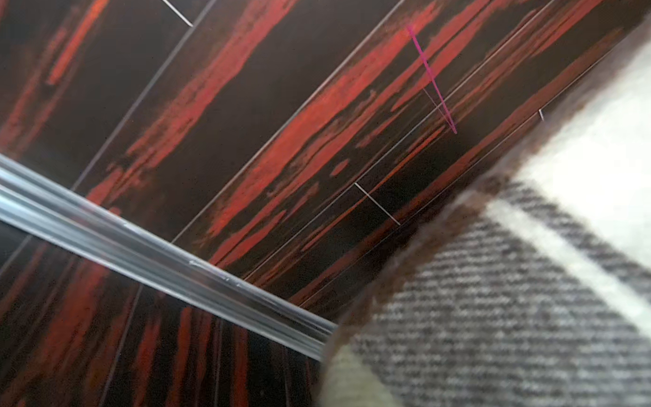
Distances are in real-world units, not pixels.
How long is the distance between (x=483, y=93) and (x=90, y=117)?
0.399 meters

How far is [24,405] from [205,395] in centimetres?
15.2

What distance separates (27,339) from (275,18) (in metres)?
0.325

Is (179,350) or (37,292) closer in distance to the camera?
(37,292)

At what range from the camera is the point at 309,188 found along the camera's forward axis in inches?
15.18

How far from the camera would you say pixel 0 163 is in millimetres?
305

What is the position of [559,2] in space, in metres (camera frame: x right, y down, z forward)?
(0.231, -0.186, 0.303)

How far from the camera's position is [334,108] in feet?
1.082

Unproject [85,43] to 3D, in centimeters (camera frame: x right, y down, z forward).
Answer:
(-19.6, -12.3, 26.4)

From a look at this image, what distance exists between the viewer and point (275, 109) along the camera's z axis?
321mm

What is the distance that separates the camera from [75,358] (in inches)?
11.16

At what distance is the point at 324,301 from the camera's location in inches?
20.68

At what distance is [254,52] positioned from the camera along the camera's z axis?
0.941 feet

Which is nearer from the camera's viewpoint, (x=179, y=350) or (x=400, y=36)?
(x=400, y=36)

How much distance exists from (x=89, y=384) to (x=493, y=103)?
0.477 metres

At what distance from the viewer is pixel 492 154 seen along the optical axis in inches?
15.88

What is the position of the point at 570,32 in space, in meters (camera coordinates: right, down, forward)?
(0.257, -0.169, 0.323)

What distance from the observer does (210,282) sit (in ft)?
1.352

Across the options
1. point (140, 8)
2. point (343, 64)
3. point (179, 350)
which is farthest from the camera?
point (179, 350)

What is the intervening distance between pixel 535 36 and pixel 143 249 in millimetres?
479

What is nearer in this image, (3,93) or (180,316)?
(3,93)

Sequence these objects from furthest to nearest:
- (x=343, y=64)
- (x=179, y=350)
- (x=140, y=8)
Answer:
1. (x=179, y=350)
2. (x=343, y=64)
3. (x=140, y=8)

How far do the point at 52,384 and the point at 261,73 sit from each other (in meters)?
0.300
